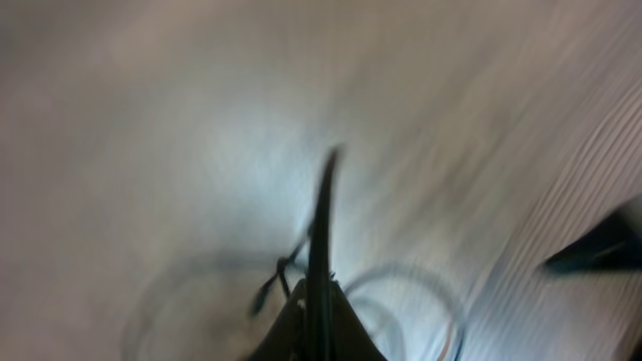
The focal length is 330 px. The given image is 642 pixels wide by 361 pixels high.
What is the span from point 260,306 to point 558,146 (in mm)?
425

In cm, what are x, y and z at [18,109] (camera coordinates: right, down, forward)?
(-31.8, -7.5, 33.9)

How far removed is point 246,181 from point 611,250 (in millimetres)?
325

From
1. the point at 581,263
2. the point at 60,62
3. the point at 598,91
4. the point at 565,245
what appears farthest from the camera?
the point at 598,91

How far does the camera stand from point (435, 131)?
1.326ft

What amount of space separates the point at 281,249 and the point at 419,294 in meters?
0.164

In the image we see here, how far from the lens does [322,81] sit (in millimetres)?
393

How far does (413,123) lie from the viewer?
1.316 ft

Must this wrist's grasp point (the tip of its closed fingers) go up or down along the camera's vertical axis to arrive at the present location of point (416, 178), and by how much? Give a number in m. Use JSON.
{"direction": "up", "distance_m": 0.036}

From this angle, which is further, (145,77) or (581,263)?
(145,77)

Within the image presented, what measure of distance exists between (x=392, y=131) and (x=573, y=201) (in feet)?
0.833

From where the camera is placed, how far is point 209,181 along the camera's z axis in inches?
13.95

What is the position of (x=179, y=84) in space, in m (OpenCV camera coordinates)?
(-0.162, -0.109, 0.368)

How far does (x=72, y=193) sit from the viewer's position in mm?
332

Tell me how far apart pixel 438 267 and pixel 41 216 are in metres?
0.425

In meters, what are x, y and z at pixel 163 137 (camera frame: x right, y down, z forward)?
(-0.174, -0.047, 0.355)

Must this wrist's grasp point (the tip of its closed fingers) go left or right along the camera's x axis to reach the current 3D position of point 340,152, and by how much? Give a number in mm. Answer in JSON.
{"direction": "right", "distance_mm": 23}

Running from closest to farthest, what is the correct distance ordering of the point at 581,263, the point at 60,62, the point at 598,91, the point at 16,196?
the point at 581,263, the point at 16,196, the point at 60,62, the point at 598,91

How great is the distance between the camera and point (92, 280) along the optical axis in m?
0.322

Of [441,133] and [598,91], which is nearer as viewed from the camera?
[441,133]

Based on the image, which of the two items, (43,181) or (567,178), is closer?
(43,181)

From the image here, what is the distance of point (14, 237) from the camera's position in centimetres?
31.8

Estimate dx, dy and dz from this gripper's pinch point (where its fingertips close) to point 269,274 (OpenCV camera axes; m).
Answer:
(-0.055, 0.065, 0.251)

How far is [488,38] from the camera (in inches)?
17.30

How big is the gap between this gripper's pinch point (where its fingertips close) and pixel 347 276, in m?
0.275

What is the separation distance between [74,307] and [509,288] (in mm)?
468

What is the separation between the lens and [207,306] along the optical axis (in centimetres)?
33.3
